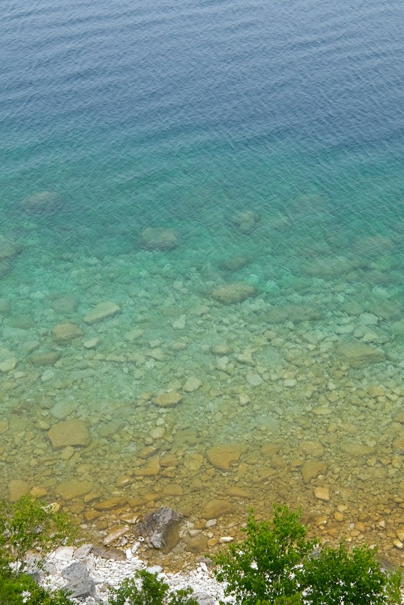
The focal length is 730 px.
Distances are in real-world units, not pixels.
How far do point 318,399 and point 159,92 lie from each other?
3571 centimetres

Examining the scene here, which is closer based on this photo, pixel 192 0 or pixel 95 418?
pixel 95 418

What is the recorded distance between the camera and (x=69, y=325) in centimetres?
3854

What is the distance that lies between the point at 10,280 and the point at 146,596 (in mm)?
28398

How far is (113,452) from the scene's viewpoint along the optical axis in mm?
30455

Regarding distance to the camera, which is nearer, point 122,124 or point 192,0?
point 122,124

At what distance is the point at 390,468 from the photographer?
28.3m

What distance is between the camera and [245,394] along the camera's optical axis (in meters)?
32.8

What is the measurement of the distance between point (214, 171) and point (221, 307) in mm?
15186

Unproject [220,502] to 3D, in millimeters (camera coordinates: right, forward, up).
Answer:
(709, 27628, -7677)

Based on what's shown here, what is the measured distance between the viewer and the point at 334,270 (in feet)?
135

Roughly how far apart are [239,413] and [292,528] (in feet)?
41.7

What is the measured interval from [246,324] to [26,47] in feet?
135

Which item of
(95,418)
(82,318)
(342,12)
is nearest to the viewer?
(95,418)

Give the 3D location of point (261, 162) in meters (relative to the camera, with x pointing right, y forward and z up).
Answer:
(4.14, 51.16, 9.62)

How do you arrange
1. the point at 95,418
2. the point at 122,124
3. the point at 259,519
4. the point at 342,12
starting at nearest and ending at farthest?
the point at 259,519 → the point at 95,418 → the point at 122,124 → the point at 342,12

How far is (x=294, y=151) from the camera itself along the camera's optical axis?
169 ft

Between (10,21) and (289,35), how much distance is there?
2601 cm

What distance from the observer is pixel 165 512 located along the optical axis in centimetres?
2685

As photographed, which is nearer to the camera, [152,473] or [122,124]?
[152,473]

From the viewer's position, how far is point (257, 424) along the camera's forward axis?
31068 mm

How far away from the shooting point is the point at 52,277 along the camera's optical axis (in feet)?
139

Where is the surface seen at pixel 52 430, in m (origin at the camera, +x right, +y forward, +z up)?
(-6.44, 31.77, -5.53)
